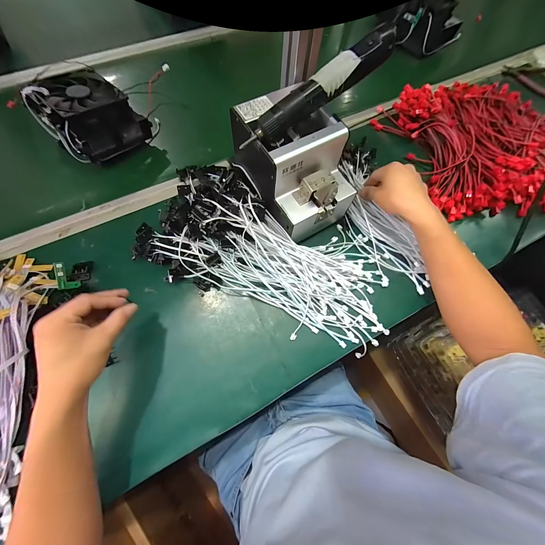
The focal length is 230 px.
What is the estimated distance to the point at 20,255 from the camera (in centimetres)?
39.0

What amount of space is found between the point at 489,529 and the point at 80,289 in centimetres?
51.9

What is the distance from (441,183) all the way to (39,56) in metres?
1.234

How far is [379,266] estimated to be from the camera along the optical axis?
40.4 cm

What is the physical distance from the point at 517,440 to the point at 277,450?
324 mm

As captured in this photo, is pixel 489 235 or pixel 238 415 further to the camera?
pixel 489 235

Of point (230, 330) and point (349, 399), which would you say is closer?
point (230, 330)

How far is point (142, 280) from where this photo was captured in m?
0.390

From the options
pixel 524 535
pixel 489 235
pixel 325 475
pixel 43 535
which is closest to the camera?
pixel 524 535

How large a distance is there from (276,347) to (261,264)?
5.13 inches

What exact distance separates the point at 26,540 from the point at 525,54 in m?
1.327

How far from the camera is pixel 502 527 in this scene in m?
0.157

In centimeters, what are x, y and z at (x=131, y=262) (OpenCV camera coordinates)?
(-23.7, -1.7, 39.5)

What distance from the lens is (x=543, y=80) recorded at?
2.132ft

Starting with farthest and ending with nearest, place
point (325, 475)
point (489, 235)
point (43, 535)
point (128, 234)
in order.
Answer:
point (489, 235), point (128, 234), point (325, 475), point (43, 535)

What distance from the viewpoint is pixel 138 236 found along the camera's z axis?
39.5 cm

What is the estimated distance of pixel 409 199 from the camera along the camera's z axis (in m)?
0.339

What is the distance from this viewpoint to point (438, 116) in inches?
19.36

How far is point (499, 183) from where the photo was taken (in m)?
0.419

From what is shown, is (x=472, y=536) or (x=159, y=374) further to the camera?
(x=159, y=374)

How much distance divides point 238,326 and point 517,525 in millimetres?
314

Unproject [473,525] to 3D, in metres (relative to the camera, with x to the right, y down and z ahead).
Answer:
(0.143, 0.180, 0.167)

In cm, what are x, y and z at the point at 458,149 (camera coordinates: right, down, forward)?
(37.7, -24.9, 47.4)
